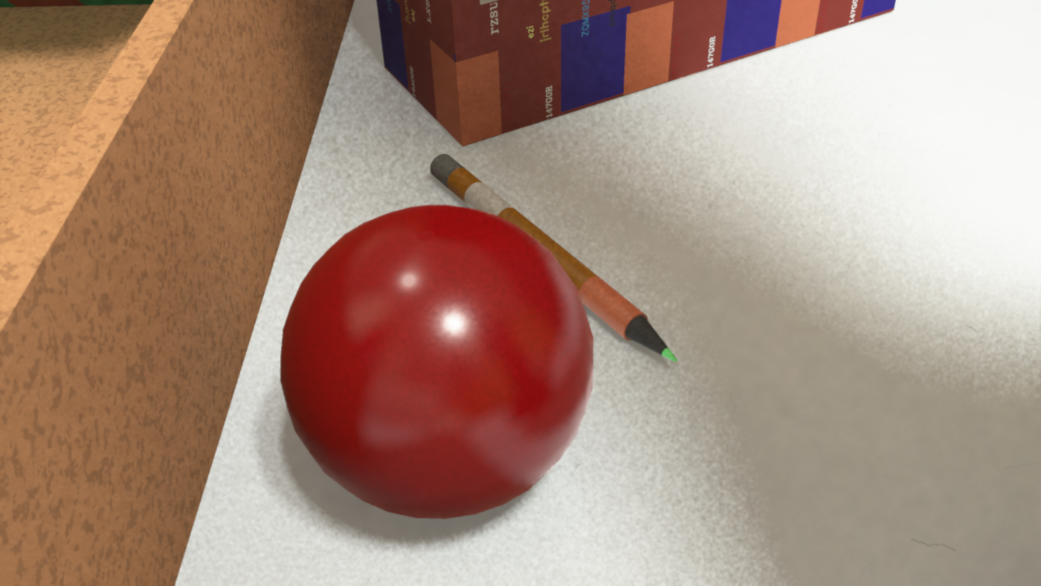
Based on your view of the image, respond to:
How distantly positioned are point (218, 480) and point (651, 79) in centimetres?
18.3

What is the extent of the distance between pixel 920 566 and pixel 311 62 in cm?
21.3

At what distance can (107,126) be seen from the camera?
6.61 inches

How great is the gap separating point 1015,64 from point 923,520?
0.633ft

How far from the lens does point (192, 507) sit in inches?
7.87

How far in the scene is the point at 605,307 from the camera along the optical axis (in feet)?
0.78

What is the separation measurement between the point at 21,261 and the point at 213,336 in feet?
0.24

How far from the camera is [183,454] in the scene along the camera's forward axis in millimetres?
195

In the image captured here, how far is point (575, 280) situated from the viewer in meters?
0.24

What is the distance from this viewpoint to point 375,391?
16.5 cm

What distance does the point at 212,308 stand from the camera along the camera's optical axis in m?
0.21

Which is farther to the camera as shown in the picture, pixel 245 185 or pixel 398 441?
pixel 245 185

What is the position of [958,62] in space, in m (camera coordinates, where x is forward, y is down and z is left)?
(0.331, -0.073, -0.139)

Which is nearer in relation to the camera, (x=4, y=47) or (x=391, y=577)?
(x=391, y=577)

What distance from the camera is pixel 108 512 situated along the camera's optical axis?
0.16 meters

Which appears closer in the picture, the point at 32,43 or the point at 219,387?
the point at 219,387

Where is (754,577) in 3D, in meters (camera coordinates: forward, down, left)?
(0.188, 0.051, -0.042)
